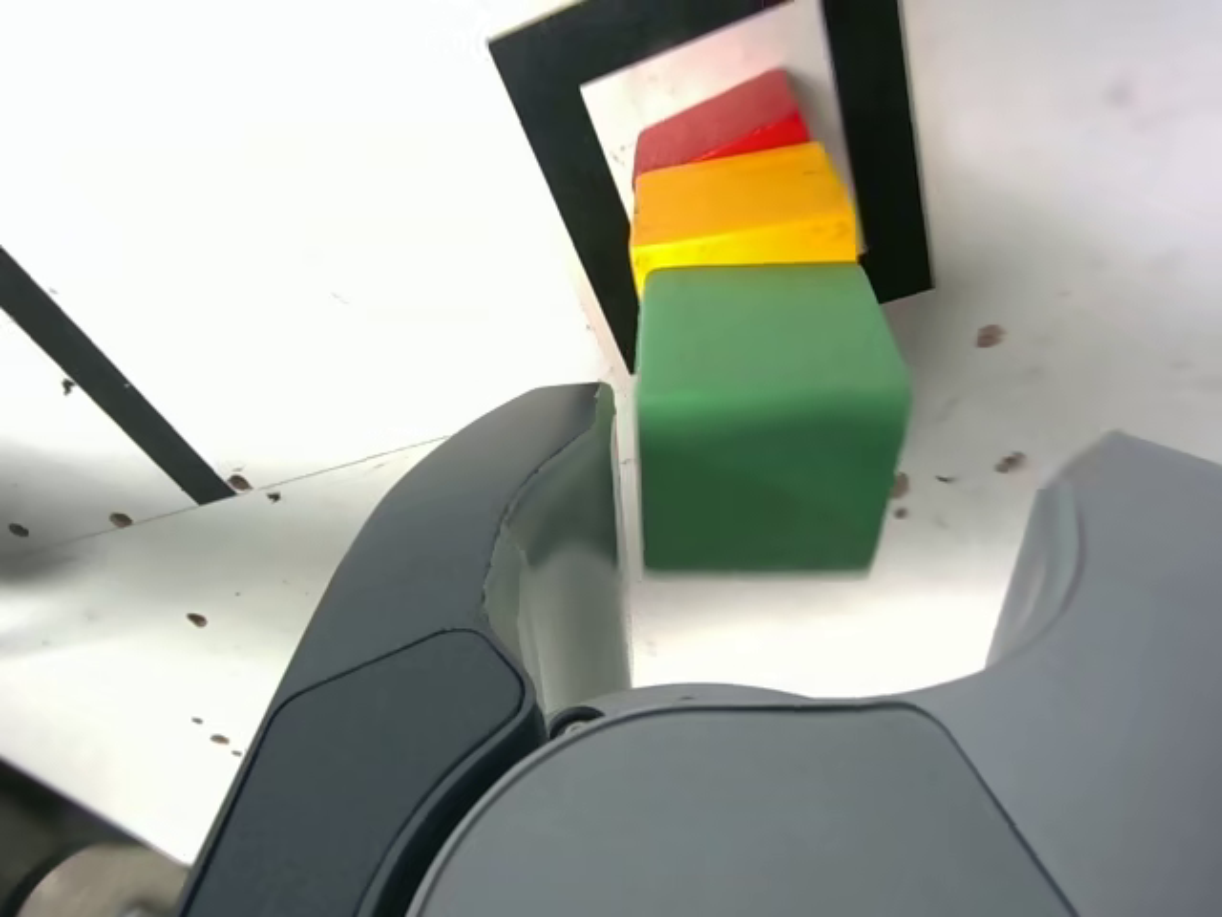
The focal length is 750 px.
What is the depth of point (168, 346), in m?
0.253
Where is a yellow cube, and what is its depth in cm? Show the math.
Location: (774, 205)
Edges: (633, 231), (848, 199)
Apparent span = √((848 - 633)² + (231 - 199)²) = 217 px
Actual span ≈ 4.0 cm
Distance = focal length × actual span / apparent span = 750 × 4.0 / 217 = 13.8 cm
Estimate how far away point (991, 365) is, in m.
0.237
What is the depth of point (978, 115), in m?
0.190
